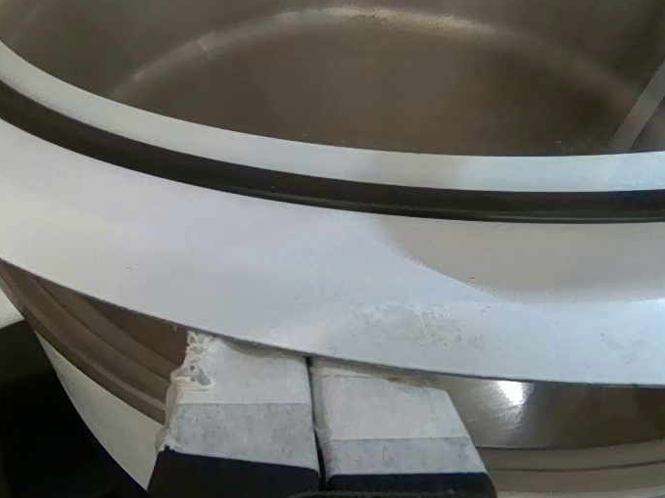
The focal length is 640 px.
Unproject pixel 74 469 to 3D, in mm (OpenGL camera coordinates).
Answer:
(-98, -84, -233)

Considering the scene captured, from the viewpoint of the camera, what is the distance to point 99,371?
0.458 feet

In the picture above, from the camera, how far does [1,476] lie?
22.9 cm

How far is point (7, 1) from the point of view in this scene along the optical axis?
16.0 cm

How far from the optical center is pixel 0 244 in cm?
9.1

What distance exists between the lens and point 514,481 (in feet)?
0.425

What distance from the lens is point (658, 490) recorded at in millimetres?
132

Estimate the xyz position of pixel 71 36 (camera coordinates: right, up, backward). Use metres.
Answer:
(-0.082, 0.067, -0.188)

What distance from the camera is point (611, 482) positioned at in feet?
0.433

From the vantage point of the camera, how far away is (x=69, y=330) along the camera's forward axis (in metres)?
0.143

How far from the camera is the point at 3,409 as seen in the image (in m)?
0.246

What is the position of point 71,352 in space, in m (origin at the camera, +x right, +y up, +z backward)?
(-0.061, -0.025, -0.143)
